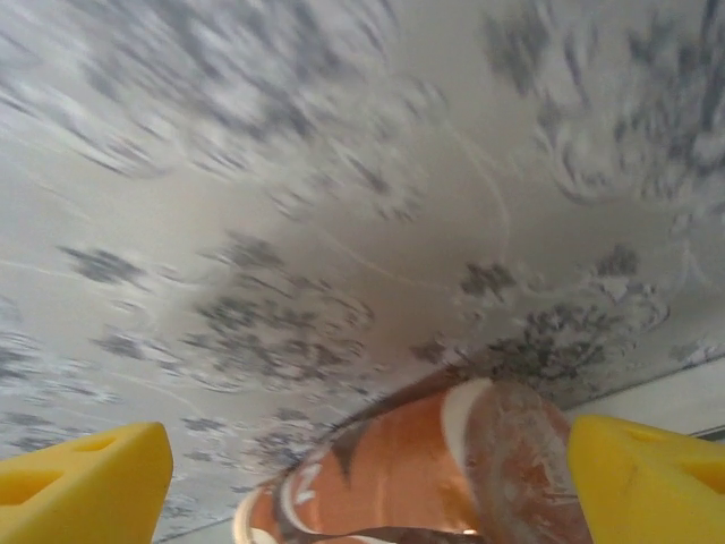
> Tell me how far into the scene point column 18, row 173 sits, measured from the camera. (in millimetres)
76 millimetres
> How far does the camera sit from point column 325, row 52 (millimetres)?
65 millimetres
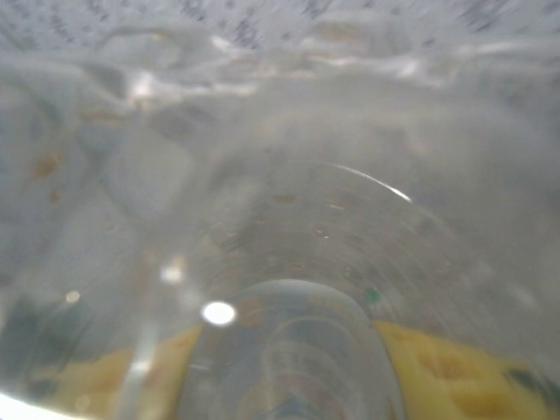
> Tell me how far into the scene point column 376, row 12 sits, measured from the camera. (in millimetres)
407 millimetres
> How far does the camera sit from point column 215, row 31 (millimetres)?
501 millimetres
